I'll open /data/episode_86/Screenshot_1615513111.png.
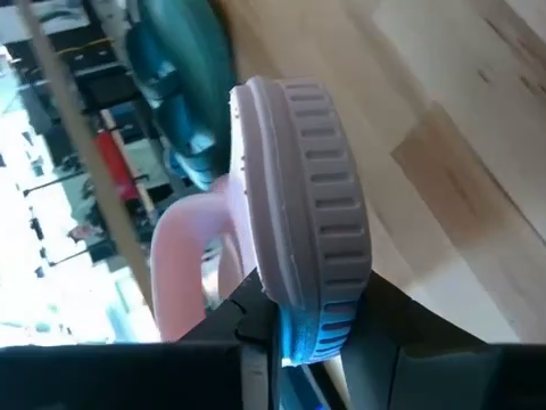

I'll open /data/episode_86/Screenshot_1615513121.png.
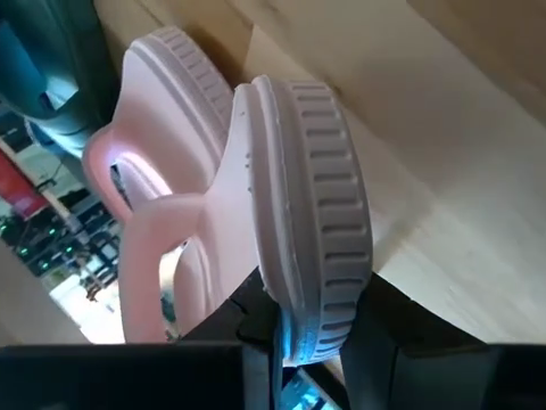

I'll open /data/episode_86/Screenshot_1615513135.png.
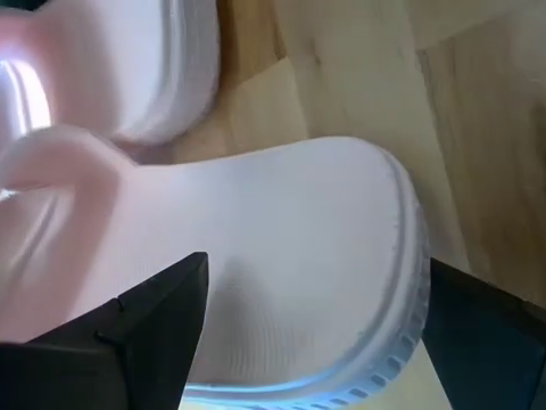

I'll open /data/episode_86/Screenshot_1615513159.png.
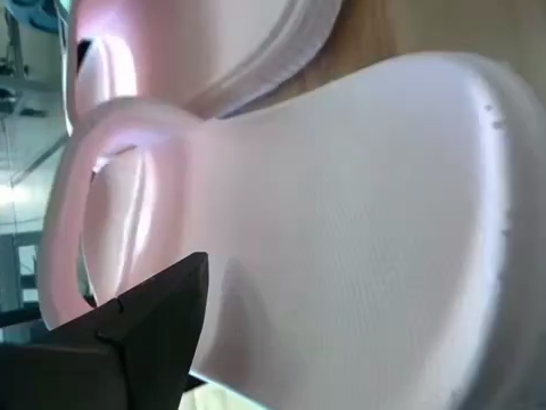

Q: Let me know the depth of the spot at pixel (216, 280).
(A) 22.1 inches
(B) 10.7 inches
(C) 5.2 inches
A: (C)
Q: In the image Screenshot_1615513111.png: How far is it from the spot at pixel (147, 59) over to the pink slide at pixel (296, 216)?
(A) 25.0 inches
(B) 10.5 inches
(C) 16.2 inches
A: (C)
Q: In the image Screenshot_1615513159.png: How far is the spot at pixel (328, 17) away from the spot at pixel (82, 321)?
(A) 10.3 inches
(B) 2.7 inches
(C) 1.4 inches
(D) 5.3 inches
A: (D)
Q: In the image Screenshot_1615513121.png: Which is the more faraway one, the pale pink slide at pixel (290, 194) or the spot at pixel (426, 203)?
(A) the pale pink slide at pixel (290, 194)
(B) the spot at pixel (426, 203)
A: (B)
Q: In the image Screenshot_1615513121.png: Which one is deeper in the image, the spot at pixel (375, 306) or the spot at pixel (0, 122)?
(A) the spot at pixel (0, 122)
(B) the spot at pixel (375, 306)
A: (A)
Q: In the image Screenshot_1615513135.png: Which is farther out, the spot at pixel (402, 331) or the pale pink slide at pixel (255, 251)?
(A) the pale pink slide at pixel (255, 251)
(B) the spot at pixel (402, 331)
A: (A)
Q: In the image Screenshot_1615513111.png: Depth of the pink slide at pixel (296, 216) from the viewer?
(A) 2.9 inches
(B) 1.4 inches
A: (A)
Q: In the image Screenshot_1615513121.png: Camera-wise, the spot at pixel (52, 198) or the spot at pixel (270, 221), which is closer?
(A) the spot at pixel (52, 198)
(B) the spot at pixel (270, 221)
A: (B)
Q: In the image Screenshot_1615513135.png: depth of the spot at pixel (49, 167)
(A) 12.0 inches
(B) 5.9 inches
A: (B)
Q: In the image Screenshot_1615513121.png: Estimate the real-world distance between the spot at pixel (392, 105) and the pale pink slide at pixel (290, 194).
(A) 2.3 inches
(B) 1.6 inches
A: (A)
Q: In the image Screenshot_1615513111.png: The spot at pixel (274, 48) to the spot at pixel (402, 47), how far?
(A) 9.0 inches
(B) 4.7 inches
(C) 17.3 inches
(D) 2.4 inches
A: (B)
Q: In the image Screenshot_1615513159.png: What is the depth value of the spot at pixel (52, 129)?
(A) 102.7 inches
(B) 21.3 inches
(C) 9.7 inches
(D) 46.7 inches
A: (A)
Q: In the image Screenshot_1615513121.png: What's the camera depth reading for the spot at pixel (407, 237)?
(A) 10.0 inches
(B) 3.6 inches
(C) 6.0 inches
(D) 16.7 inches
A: (C)
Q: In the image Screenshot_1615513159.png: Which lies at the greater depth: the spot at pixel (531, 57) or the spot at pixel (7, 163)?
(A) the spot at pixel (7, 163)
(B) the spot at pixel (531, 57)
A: (A)
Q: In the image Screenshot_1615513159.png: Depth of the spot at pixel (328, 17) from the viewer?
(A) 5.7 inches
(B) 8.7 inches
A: (A)
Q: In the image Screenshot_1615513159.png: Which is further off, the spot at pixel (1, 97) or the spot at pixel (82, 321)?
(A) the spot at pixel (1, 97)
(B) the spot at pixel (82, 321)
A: (A)
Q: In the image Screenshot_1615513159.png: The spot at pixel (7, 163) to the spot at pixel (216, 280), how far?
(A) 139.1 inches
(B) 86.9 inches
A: (A)
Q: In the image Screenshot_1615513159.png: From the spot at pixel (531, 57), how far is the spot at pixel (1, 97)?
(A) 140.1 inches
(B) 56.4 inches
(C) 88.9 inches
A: (A)
